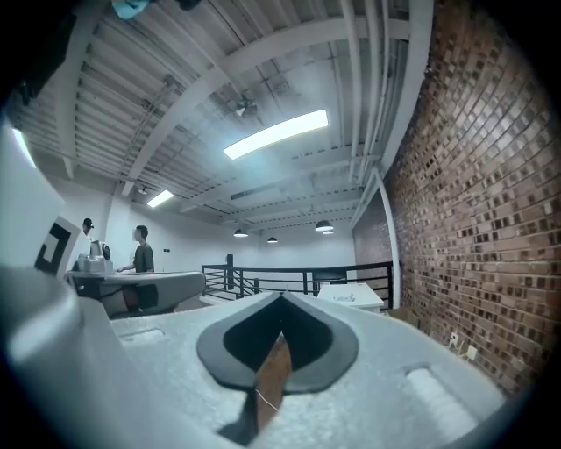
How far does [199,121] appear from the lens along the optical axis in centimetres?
140.9

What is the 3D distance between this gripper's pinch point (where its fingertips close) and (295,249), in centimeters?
686.5

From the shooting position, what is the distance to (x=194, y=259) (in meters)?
4.20

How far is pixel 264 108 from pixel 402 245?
2.75m

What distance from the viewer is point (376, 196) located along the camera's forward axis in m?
2.55

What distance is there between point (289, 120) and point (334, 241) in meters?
6.14

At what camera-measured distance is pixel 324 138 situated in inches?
77.01

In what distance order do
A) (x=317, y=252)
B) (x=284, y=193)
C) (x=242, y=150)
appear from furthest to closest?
(x=317, y=252), (x=284, y=193), (x=242, y=150)

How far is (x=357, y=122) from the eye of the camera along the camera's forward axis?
1.20 m

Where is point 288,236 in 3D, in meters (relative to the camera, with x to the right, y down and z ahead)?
(0.399, 0.658, 7.050)

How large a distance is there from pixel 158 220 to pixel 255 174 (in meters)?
3.51

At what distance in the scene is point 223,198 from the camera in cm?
398.9

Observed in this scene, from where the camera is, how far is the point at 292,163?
95.57 inches

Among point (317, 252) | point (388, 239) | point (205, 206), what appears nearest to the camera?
point (388, 239)

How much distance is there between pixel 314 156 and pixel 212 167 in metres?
2.08

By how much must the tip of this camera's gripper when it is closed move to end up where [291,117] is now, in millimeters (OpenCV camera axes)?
(100, -1036, 926)

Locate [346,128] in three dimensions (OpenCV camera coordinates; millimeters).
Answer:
(1035, -1517, 1707)

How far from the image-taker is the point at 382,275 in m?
2.48

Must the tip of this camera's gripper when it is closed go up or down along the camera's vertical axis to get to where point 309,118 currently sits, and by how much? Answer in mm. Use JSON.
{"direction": "up", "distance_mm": 1029}

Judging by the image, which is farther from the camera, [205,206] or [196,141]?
[205,206]

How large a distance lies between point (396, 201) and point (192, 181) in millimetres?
4200

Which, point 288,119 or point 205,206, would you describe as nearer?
point 288,119

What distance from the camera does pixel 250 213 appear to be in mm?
4979

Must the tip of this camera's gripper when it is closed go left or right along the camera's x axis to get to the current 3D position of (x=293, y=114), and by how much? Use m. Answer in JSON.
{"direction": "right", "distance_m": 0.170}

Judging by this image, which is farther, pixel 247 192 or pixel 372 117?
pixel 247 192

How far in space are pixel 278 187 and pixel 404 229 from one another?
2508 millimetres

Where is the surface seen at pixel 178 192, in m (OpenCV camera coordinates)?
(-3.049, -0.936, 3.292)
